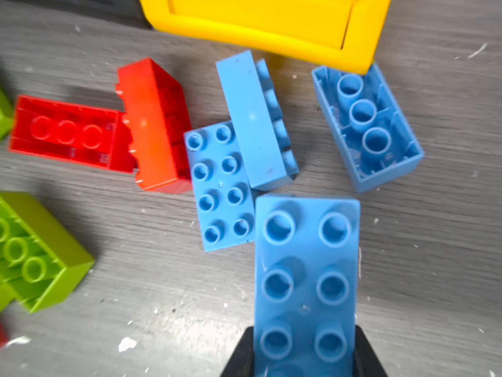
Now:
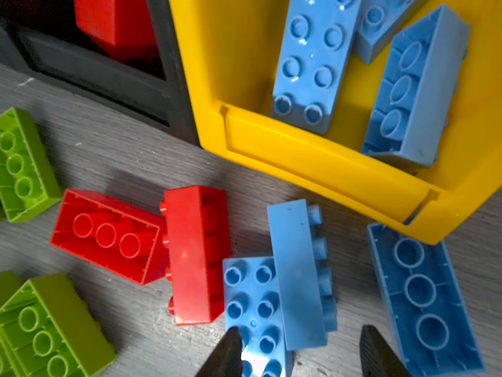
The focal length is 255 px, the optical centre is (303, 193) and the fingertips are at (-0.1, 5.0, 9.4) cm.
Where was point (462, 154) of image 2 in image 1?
out of view
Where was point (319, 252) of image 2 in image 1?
[270, 100]
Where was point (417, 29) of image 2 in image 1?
out of view
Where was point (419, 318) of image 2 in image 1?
[365, 133]
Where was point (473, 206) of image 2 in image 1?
[385, 2]
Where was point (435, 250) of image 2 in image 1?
[372, 80]
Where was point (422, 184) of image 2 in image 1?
[344, 0]
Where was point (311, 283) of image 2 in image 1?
[266, 125]
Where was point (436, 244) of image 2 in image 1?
[370, 67]
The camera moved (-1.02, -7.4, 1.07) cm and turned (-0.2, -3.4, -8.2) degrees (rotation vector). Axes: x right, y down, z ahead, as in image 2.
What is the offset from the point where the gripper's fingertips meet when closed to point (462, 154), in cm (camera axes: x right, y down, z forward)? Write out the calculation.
Same point in image 1: out of view, so can't triangulate
Estimated depth ~ 9.6 cm
Right of the camera = (x - centre x) * depth / focal length = (462 - 303) * 9.6 / 255 = 6.0 cm
Down from the camera = (y - centre y) * depth / focal length = (154 - 193) * 9.6 / 255 = -1.5 cm
From the fingertips = (right, down, depth) - fingertips = (6.0, -1.5, 9.6) - (-0.1, 5.0, 9.4) = (6.1, -6.5, 0.2) cm
Between the fingers? no
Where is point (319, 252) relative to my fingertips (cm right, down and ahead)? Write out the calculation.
Same point in image 1: (270, 100)
Lens distortion: small
Corrected for the turn = (270, 100) rotated by (0.2, 3.4, 8.2) degrees = (299, 97)
Shift in y = 97 - 252 = -155 px
Pixels from centre = 97 - 193 = -96 px
Depth = (focal length * move down - pixels from centre * move ahead) / shift = (255 * (-7.4) - (-96) * 1.07) / (-155) = (-1887 - (-102.72)) / (-155) = -1784.28 / (-155) = 11.5 cm
Right of the camera ~ 0.7 cm
Down from the camera ~ 2.5 cm
From the fingertips = (right, down, depth) - fingertips = (0.7, 2.5, 11.5) - (-0.1, 5.0, 9.4) = (0.8, -2.5, 2.1) cm
Between the fingers? no
